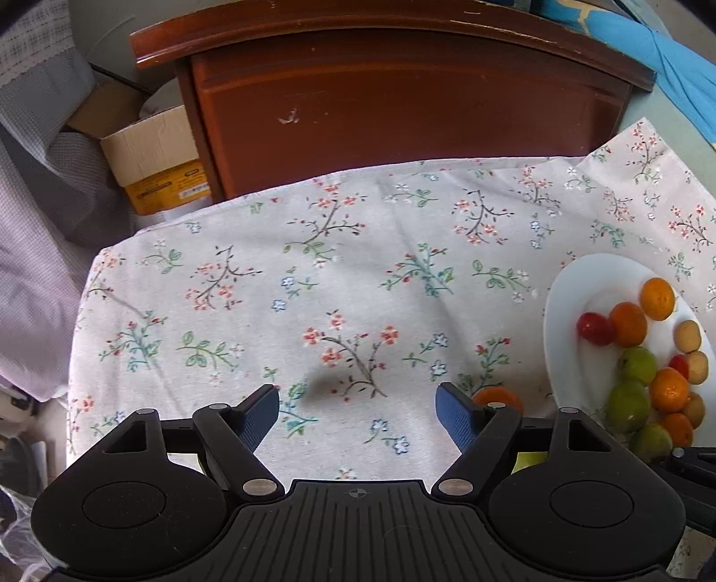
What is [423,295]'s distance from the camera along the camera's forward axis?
21.2 centimetres

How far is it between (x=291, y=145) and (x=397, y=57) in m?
0.106

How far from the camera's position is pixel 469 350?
19.3cm

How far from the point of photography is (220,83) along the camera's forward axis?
0.175 metres

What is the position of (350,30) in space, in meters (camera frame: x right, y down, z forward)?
(-0.005, -0.183, 0.163)

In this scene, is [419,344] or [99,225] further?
[99,225]

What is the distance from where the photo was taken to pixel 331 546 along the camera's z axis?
43mm

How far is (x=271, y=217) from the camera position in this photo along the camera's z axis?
0.814ft

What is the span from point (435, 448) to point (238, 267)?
0.175m

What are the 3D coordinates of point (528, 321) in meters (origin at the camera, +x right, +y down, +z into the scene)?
(0.114, 0.008, 0.205)

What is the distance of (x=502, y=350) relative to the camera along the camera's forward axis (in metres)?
0.193

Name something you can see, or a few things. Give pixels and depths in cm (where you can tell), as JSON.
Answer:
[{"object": "brown wooden headboard", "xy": [402, 99], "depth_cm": 22.1}, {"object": "cardboard box", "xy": [151, 152], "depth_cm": 29.9}, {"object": "floral cloth", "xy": [313, 278], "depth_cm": 22.0}, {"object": "loose orange", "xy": [496, 395]}]

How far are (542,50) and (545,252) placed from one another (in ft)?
0.575

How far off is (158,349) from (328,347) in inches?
4.46

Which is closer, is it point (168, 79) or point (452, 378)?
point (452, 378)

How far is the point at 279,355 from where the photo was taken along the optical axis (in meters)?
0.191

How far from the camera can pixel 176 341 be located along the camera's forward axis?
193 mm

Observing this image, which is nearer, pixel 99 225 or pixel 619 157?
pixel 619 157
